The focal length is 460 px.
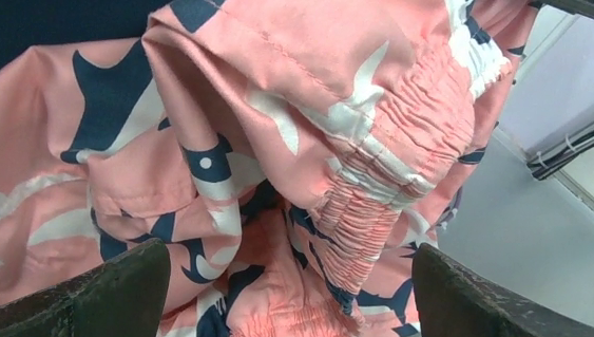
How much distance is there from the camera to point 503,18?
0.621 ft

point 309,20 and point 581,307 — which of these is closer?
point 309,20

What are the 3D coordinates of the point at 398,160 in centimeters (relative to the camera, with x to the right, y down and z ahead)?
(2.7, -0.2, 12.2)

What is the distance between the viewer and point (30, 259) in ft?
0.746

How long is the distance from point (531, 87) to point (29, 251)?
2.531ft

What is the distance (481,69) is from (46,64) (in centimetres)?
17.8

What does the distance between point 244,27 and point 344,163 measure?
46 mm

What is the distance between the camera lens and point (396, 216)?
137 millimetres

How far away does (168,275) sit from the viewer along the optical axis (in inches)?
5.80

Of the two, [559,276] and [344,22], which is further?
[559,276]

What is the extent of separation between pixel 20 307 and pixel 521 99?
0.833 metres

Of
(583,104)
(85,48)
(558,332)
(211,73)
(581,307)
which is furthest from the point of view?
(583,104)

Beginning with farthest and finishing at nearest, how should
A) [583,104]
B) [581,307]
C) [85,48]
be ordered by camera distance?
[583,104] > [581,307] > [85,48]

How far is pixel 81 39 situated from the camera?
0.217 m

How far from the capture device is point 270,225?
22.5 centimetres

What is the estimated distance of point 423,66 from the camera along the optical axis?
133 mm

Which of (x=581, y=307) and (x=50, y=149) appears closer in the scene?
(x=50, y=149)

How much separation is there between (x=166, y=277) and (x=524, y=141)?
0.825 meters

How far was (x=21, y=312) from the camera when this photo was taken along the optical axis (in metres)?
0.087

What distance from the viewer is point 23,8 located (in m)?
0.205

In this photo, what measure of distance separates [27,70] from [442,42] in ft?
0.560

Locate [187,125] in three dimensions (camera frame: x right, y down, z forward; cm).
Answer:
(-3.1, -1.2, 13.0)

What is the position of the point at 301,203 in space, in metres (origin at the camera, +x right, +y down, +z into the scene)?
(0.001, 0.010, 0.133)
